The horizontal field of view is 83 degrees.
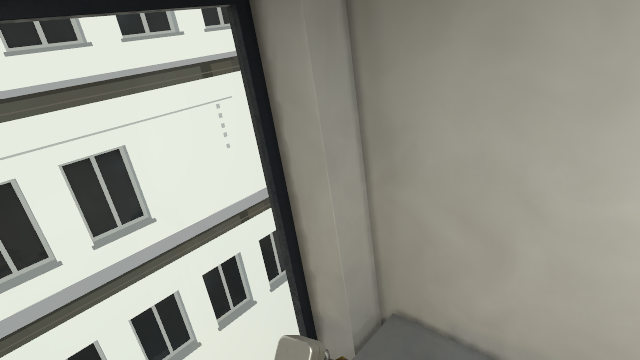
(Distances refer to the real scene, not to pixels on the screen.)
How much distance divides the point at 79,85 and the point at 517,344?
6151mm

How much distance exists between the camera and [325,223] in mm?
1662

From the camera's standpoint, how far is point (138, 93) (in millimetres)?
6206

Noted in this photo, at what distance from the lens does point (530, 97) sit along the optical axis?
1127mm

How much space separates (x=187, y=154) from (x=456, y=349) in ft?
20.914

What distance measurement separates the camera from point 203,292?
778.1cm

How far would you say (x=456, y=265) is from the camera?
156.0cm

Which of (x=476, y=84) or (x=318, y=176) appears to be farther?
(x=318, y=176)

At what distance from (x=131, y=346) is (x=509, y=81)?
7830 mm

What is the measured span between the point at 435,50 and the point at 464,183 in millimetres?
507

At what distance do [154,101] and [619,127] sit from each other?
264.59 inches

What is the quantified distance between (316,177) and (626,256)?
109.8cm

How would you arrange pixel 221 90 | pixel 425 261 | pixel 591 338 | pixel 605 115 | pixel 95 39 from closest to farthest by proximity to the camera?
pixel 605 115, pixel 591 338, pixel 425 261, pixel 95 39, pixel 221 90

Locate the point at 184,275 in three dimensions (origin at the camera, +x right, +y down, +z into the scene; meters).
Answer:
(-2.775, 1.956, 7.386)

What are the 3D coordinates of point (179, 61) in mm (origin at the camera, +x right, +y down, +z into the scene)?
(-2455, -2071, 6303)

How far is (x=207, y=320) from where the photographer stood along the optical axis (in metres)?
7.969

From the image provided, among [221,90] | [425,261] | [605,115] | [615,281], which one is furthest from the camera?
[221,90]

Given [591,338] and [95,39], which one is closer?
[591,338]

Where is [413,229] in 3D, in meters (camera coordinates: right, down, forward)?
(0.427, 0.226, 1.648)

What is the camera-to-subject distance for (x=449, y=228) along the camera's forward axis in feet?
4.965

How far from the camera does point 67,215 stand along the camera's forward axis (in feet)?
18.773

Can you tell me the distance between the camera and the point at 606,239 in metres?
1.133
